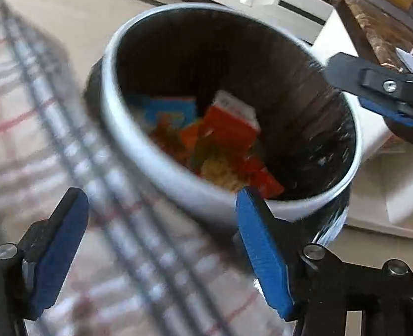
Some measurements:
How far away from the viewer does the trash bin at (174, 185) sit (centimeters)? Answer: Roughly 15.3 centimeters from the viewpoint.
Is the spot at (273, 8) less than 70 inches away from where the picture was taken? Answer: Yes
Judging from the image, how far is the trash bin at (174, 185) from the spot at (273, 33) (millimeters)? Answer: 193 millimeters
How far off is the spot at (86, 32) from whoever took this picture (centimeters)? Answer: Roughly 92.5 centimeters.
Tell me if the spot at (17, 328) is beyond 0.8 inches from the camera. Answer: Yes
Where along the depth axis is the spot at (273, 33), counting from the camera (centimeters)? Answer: It's about 26.8 centimeters away.
